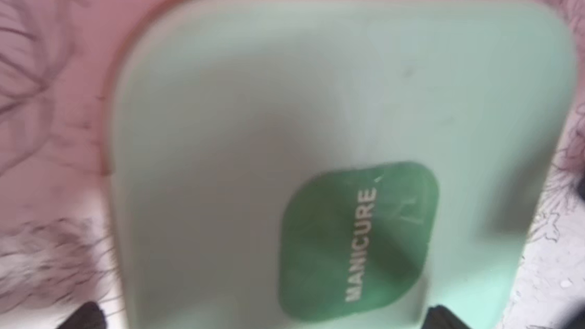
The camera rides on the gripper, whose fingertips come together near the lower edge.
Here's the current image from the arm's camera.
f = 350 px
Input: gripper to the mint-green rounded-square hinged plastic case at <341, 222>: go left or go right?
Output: Right.
